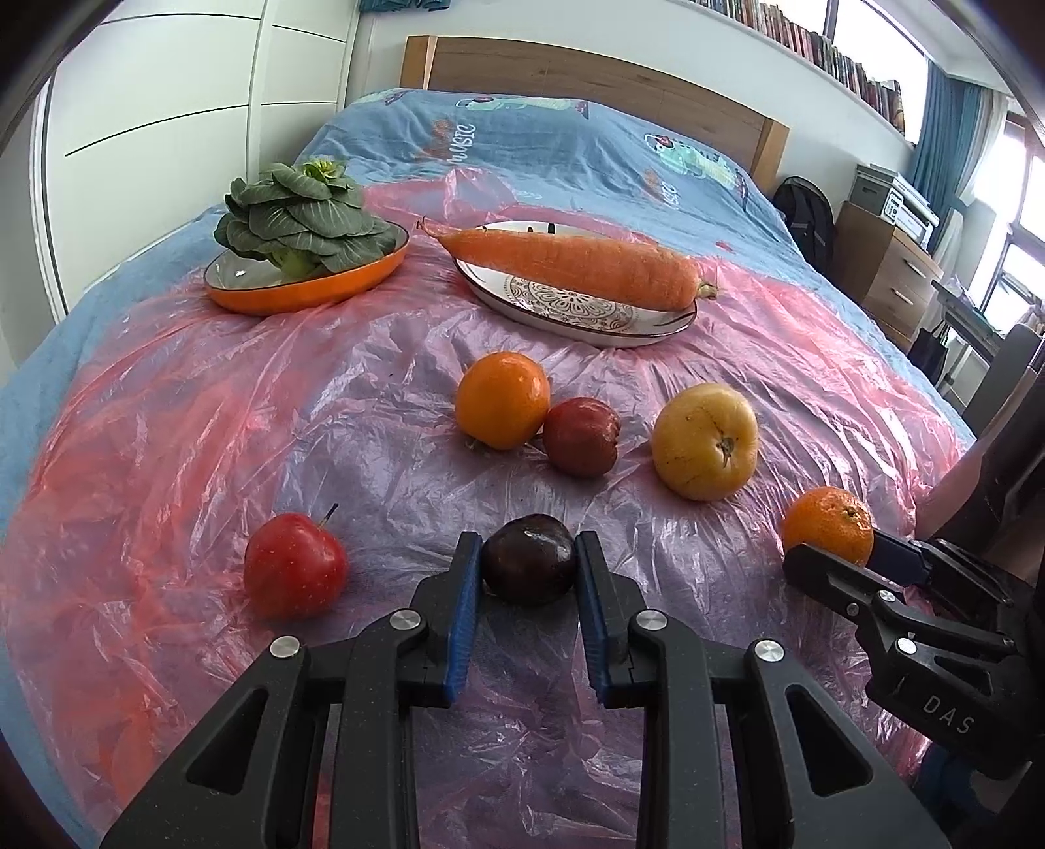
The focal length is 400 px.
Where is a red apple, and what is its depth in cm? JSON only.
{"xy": [296, 565], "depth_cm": 9.3}
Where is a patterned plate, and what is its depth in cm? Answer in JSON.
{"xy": [569, 311], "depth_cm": 25.8}
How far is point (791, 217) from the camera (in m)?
1.172
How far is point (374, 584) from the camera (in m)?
0.112
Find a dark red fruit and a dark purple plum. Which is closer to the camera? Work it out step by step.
Dark red fruit: pixel (582, 435), depth: about 15.5 cm
Dark purple plum: pixel (530, 559), depth: about 10.6 cm
Comparison: 10.6 < 15.5
Closer to the camera: dark purple plum
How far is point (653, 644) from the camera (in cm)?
7.1
